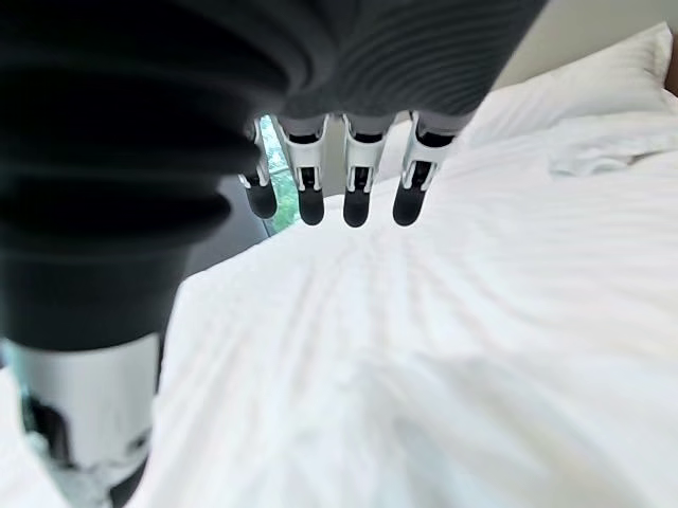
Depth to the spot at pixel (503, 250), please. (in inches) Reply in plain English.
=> The depth is 15 inches.
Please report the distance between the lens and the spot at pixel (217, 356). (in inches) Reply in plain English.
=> That's 17 inches.
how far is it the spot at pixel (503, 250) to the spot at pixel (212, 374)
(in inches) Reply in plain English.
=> They're about 14 inches apart.
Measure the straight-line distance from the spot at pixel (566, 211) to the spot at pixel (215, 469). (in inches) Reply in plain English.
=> roughly 19 inches
